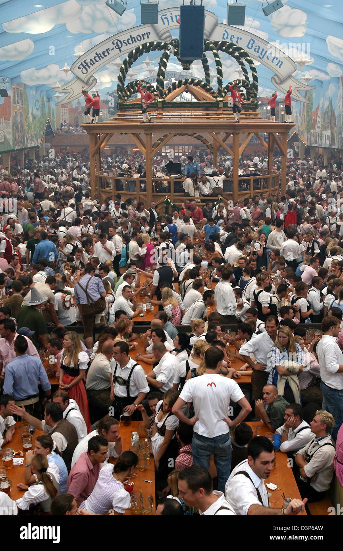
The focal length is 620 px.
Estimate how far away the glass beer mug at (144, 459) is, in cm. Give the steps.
Edges: (143, 449), (142, 471)
Physical size ≈ 17.9 cm
Size in the image = √((143 - 142)² + (471 - 449)²) = 22 px
Distance from the camera = focal length · physical size / size in the image = 620 · 17.9 / 22 = 504.5 cm
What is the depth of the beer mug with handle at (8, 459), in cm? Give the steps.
Edges: (7, 448), (7, 468)
Physical size ≈ 17.2 cm
Size in the image = 468 - 448 = 20 px
Distance from the camera = focal length · physical size / size in the image = 620 · 17.2 / 20 = 533.2 cm
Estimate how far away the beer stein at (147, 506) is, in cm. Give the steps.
Edges: (148, 495), (147, 515)
Physical size ≈ 14.5 cm
Size in the image = √((148 - 147)² + (515 - 495)²) = 20 px
Distance from the camera = focal length · physical size / size in the image = 620 · 14.5 / 20 = 449.5 cm
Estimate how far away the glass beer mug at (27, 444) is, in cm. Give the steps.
Edges: (25, 436), (26, 452)
Physical size ≈ 14.3 cm
Size in the image = √((26 - 25)² + (452 - 436)²) = 16 px
Distance from the camera = focal length · physical size / size in the image = 620 · 14.3 / 16 = 554.1 cm
